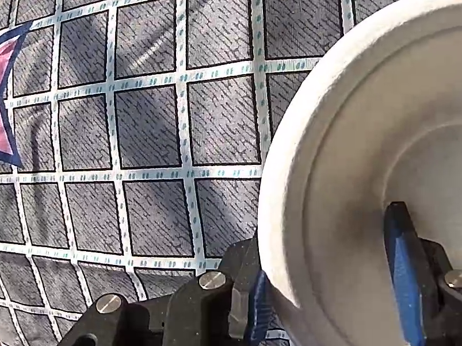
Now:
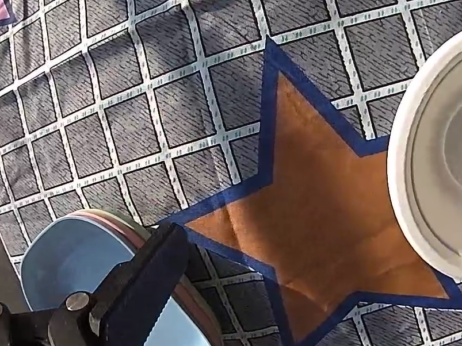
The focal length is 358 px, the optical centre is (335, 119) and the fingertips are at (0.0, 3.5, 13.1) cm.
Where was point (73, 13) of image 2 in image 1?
[109, 207]
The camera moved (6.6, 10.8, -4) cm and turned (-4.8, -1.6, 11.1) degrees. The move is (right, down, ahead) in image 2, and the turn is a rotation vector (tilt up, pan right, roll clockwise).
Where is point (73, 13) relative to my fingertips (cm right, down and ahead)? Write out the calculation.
Match in image 1: (109, 207)
Lens distortion: too large to triangulate
Depth by eye ≈ 22.7 cm
Right of the camera ≈ -21.6 cm
Down from the camera ≈ -8.7 cm
Offset = (right, down, depth) − fingertips = (-21.6, -8.7, 22.7) − (0.0, 3.5, 13.1) = (-21.6, -12.2, 9.6) cm
Between the fingers? no
